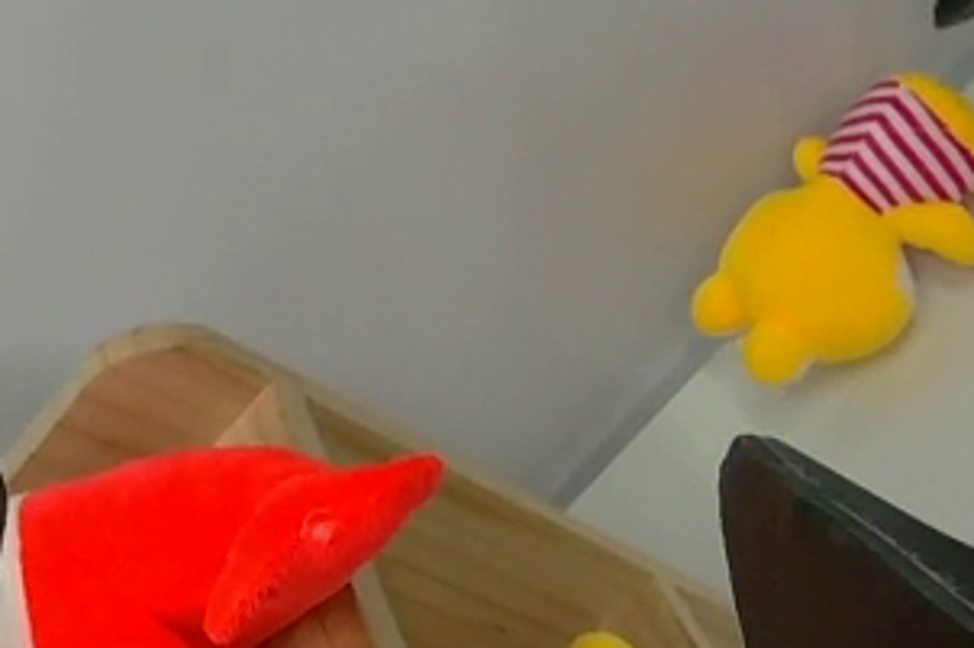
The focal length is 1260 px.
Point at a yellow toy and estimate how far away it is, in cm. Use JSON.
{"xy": [807, 285], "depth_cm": 71.4}
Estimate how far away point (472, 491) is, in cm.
47.7
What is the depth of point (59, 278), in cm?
69.7
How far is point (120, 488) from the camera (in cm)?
34.5
